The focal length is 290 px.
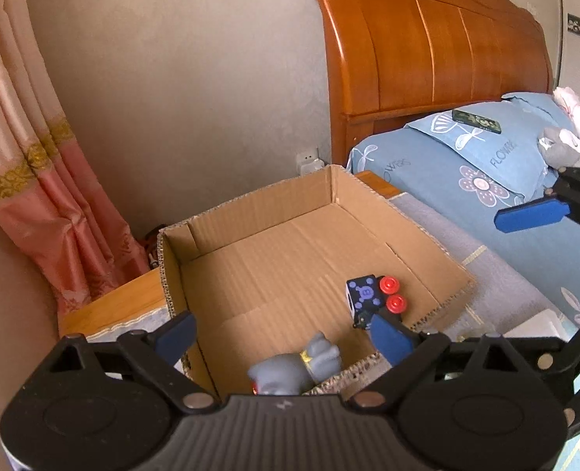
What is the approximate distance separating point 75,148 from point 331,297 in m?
0.598

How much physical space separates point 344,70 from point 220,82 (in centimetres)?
34.7

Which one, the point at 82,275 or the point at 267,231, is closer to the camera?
the point at 267,231

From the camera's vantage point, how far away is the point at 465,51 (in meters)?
0.782

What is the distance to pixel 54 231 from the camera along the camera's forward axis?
44.4cm

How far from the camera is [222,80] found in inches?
28.73

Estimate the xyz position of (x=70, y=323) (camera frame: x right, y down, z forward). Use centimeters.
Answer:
(-31.5, 12.4, 31.6)

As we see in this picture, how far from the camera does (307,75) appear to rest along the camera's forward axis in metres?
0.821

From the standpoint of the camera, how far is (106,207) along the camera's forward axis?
594mm

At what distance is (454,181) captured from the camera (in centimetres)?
63.1

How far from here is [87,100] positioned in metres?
0.576

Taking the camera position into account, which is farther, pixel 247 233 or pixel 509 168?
pixel 509 168

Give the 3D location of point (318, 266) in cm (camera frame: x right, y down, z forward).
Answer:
(3.4, 3.6, 33.8)

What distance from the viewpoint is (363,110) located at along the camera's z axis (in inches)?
29.68

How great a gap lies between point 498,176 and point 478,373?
75.3cm

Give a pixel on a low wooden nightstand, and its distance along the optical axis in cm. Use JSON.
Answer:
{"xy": [107, 308], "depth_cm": 33.2}

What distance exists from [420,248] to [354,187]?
0.124m

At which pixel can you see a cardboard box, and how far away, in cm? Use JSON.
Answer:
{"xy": [287, 233], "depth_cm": 38.7}

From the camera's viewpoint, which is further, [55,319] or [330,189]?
[55,319]
